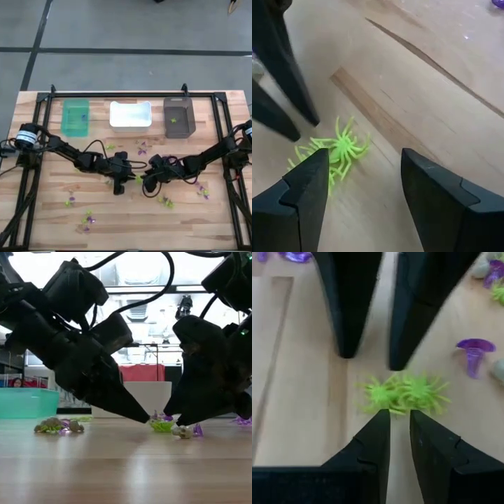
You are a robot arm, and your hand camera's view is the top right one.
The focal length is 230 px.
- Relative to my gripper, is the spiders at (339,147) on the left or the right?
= left
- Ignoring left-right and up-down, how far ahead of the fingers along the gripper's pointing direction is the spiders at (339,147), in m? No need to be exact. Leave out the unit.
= 0.02
